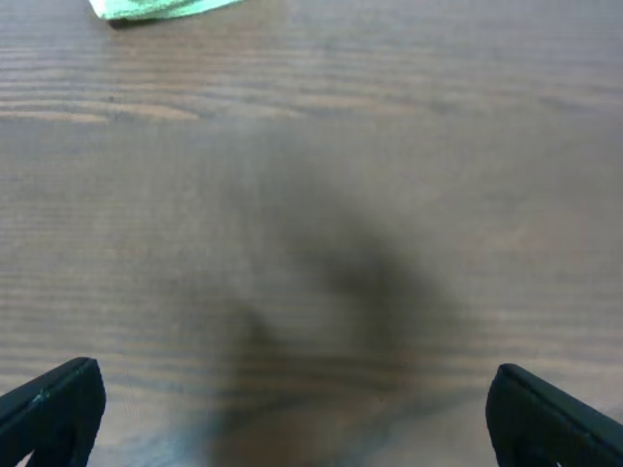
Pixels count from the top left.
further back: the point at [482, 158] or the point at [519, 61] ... The point at [519, 61].
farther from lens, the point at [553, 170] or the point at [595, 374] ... The point at [553, 170].
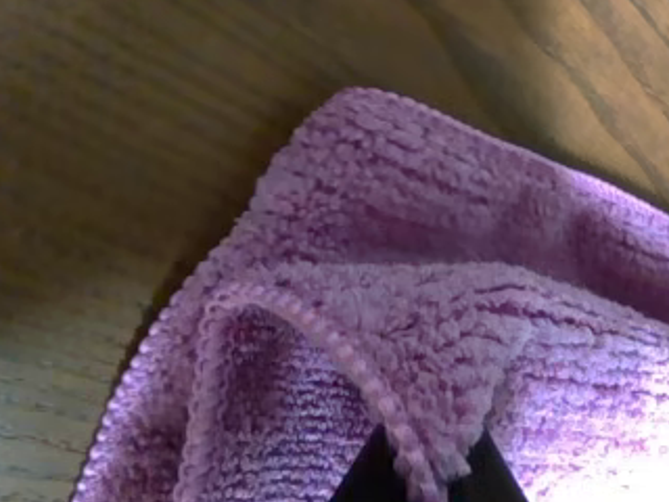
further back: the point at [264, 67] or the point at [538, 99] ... The point at [538, 99].
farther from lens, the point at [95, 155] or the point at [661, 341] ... The point at [661, 341].
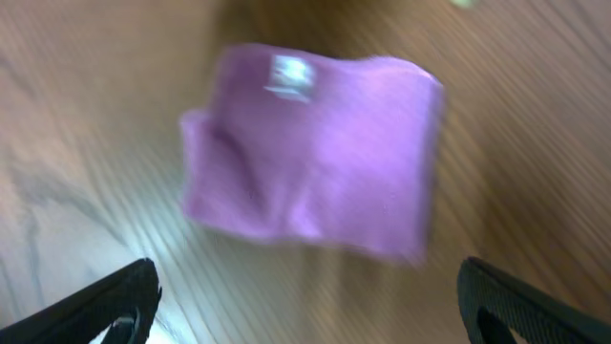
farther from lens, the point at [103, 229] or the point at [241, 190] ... The point at [103, 229].
